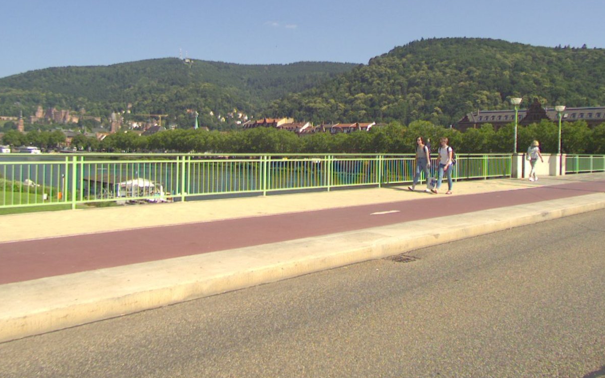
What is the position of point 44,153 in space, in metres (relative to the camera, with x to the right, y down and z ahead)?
(-4.71, -0.61, 8.79)

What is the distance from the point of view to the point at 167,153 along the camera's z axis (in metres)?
10.7

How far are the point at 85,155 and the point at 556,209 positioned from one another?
10.5 metres

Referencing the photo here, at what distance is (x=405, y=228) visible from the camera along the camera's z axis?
341 inches

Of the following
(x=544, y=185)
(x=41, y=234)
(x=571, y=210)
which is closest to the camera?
(x=41, y=234)

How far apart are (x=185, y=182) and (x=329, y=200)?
3.50m

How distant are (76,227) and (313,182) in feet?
25.0

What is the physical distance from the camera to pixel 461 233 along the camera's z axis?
907 cm

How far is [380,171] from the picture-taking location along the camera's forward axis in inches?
640

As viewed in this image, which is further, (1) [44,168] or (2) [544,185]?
(2) [544,185]

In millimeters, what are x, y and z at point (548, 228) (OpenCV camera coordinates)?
(4808, 725, 10513)

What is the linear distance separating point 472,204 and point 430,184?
9.93 ft

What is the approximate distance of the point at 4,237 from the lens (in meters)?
6.58

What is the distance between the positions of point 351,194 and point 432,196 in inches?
88.2

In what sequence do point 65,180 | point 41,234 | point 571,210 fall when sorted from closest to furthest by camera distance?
point 41,234, point 65,180, point 571,210

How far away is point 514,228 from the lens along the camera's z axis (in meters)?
10.3

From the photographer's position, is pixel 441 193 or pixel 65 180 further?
pixel 441 193

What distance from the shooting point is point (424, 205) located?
11.8 metres

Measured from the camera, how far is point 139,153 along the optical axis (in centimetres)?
1015

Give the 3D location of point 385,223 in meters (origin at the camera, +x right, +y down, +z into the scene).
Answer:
(1.43, 0.58, 9.01)

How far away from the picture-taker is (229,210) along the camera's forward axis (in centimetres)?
977

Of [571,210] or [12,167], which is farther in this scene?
[571,210]

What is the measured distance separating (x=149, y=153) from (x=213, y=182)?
6.03ft
